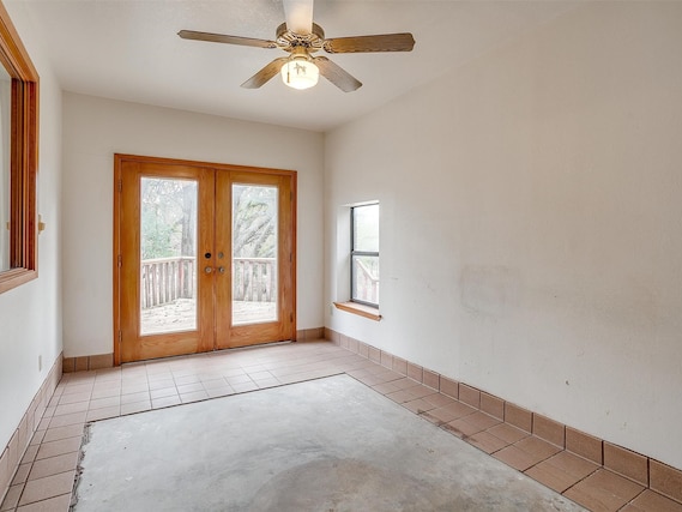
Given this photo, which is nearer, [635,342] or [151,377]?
[635,342]

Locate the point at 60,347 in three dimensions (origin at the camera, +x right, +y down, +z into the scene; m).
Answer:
(-2.58, 0.84, 3.67)

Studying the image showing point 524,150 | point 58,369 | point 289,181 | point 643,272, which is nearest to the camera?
point 643,272

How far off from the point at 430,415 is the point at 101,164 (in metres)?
3.80

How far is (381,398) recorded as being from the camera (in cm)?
319

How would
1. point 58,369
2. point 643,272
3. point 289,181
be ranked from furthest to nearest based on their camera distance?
point 289,181
point 58,369
point 643,272

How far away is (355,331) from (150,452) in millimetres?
2519

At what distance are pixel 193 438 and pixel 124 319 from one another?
2052mm

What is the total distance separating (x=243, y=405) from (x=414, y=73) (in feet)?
9.83

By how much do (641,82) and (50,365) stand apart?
4478 mm

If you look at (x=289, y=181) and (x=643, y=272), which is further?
(x=289, y=181)

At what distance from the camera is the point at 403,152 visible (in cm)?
377

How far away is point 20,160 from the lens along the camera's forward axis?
249cm

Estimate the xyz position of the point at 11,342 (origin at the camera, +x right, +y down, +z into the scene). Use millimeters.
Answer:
(-1792, 469, 2173)

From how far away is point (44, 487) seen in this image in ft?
6.72

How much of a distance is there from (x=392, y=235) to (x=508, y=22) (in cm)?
199

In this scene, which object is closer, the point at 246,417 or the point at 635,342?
the point at 635,342

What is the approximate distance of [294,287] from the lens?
16.3ft

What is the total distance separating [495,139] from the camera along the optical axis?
2863mm

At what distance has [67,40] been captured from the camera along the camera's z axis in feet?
9.37

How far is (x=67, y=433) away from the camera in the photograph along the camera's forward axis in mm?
2611

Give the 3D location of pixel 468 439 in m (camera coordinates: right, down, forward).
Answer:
(0.81, 1.18, 2.53)

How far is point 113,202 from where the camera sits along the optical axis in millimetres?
3973
